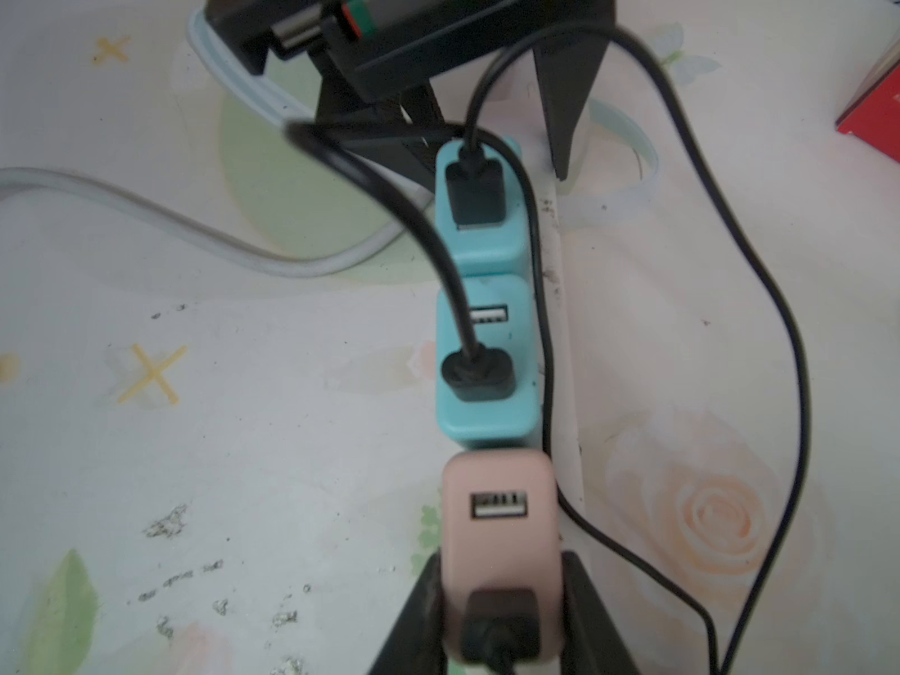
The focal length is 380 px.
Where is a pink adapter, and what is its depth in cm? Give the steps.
Pixel: (498, 502)
Endpoints: (440, 561), (561, 556)
Apparent size = √((561 − 440)² + (561 − 556)²) = 121 px
Actual size ≈ 2.6 cm
Depth = focal length × actual size ÷ apparent size = 380 × 2.6 ÷ 121 = 8.2 cm
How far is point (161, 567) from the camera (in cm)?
14.2
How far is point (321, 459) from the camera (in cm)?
15.3
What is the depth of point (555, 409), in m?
0.156
